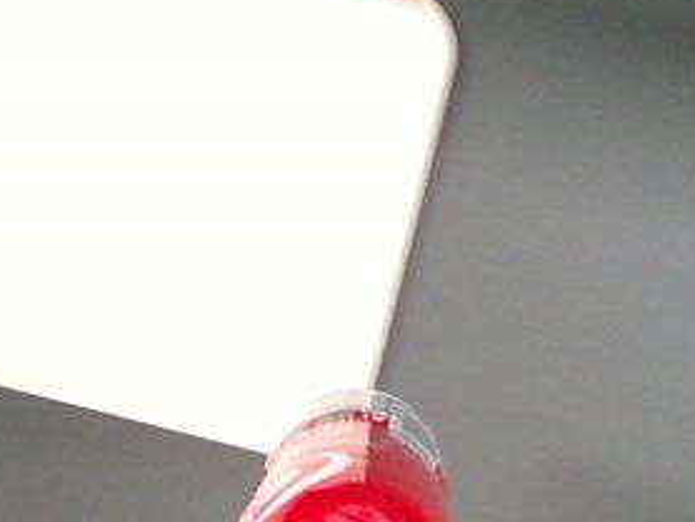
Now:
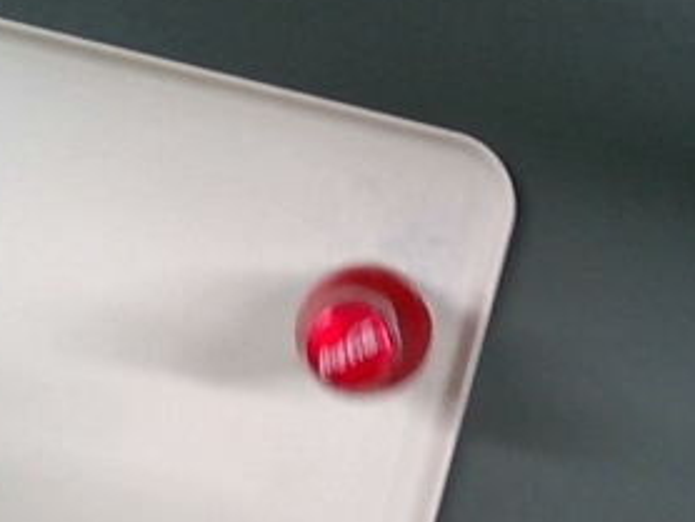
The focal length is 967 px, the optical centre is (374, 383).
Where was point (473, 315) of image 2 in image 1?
[421, 152]
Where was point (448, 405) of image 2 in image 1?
[398, 232]
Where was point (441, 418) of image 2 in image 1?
[391, 244]
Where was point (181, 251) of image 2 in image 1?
[161, 93]
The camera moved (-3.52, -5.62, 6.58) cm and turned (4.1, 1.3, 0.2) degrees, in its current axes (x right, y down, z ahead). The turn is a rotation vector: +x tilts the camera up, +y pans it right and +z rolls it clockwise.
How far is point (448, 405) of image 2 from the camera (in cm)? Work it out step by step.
Match in image 1: (398, 232)
Lens distortion: small
Without the rotation = (398, 232) rotated by (-4.1, -1.3, -0.2) degrees = (376, 302)
Parallax in y = 302 − 405 = -103 px
Pixels from centre = 302 − 383 = -81 px
Depth = (focal length × move down − pixels from centre × move ahead) / parallax = (967 × (-5.62) − (-81) × 6.58) / (-103) = (-5434.54 − (-532.98)) / (-103) = -4901.56 / (-103) = 47.6 cm
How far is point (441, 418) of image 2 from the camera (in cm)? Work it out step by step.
Match in image 1: (391, 244)
Lens distortion: small
Without the rotation = (391, 244) rotated by (-4.1, -1.3, -0.2) degrees = (369, 314)
Parallax in y = 314 − 418 = -104 px
Pixels from centre = 314 − 383 = -69 px
Depth = (focal length × move down − pixels from centre × move ahead) / parallax = (967 × (-5.62) − (-69) × 6.58) / (-104) = (-5434.54 − (-454.02)) / (-104) = -4980.52 / (-104) = 47.9 cm
